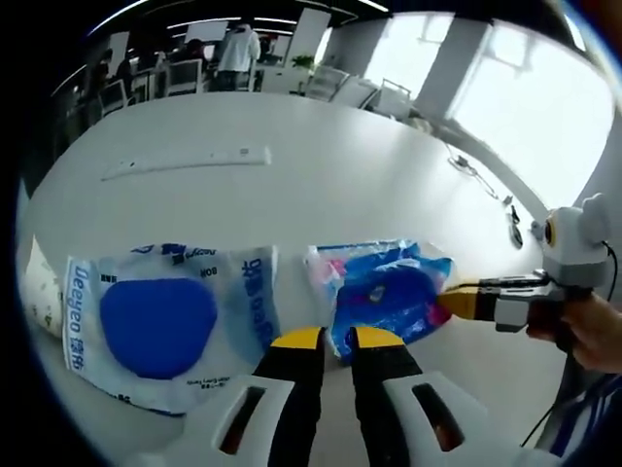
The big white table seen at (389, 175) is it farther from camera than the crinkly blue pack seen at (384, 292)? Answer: yes
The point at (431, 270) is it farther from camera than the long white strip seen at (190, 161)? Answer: no
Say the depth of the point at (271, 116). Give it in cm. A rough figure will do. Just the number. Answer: 42
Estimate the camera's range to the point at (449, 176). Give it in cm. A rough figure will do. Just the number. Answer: 51
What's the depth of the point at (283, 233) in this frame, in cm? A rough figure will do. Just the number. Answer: 20
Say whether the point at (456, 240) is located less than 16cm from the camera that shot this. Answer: no
